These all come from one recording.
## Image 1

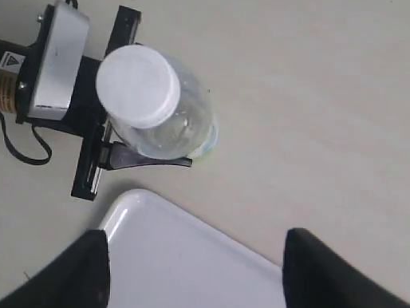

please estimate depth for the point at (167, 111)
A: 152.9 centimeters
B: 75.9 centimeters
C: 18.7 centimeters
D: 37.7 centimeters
C
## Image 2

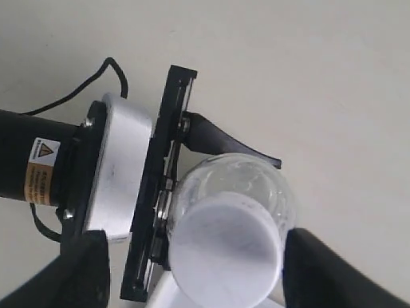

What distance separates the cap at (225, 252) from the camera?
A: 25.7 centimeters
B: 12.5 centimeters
B
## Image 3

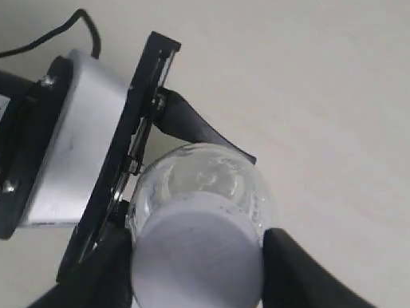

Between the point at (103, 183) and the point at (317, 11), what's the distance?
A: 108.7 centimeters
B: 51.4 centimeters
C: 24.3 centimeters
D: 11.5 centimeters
C
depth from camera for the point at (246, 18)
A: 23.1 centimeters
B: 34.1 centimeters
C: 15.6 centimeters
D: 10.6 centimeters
B
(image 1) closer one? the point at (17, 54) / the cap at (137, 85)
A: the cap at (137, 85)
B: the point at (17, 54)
A
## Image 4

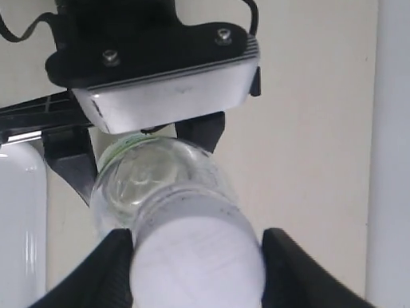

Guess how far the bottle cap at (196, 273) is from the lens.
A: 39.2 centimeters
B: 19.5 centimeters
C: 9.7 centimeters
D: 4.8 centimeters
C
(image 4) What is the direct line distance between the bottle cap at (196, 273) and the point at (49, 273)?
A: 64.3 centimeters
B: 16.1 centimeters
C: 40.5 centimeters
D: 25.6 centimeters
D
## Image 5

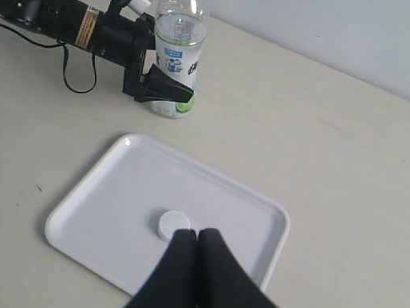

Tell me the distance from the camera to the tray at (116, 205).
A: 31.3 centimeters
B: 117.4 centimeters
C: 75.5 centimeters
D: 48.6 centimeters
D
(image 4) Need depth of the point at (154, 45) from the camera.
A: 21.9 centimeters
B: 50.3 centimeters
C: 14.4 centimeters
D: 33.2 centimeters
C
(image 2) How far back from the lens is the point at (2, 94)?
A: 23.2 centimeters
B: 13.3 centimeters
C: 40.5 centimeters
C
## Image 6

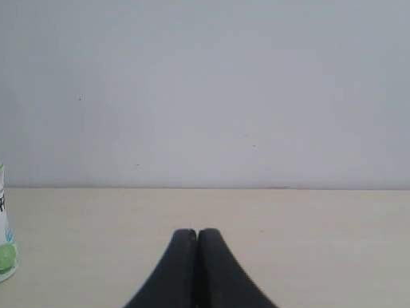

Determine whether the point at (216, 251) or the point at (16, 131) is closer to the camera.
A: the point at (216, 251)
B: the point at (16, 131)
A
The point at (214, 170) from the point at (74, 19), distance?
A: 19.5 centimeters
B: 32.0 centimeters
B
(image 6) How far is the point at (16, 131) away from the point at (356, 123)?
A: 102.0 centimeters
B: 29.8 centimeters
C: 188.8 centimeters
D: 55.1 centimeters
D
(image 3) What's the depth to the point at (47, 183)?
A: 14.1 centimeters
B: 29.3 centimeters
A
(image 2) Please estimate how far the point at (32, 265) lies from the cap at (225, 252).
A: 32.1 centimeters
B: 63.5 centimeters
A
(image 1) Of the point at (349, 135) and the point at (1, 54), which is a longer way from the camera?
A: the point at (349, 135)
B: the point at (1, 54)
A
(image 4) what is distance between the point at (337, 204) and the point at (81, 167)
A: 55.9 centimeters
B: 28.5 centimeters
B
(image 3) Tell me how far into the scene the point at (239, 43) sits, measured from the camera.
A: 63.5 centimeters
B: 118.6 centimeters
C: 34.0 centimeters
C
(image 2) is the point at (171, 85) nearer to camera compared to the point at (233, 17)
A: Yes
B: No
A
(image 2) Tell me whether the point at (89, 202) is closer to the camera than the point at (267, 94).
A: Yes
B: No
A
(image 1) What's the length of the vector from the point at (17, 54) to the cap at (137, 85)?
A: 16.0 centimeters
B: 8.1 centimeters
A
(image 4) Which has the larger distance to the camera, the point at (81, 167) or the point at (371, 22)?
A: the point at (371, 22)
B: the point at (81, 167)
A
